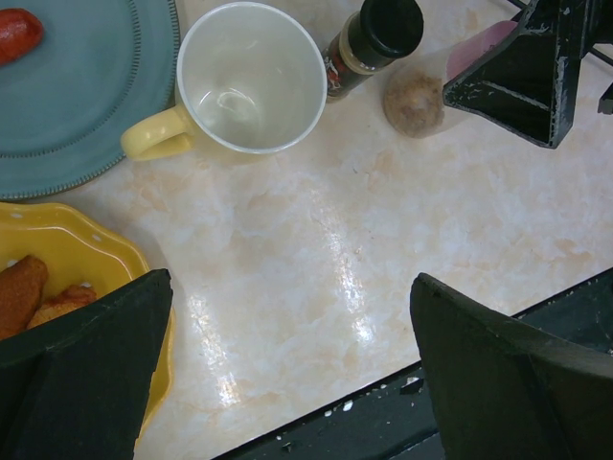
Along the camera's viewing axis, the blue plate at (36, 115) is 26 centimeters out.
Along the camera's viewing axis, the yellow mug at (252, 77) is 28 centimeters out.
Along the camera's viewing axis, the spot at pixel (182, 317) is 31 centimeters out.
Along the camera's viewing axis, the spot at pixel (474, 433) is 10 centimeters out.
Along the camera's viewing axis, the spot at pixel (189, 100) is 21 centimeters out.
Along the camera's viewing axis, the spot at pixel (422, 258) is 37 centimeters out.
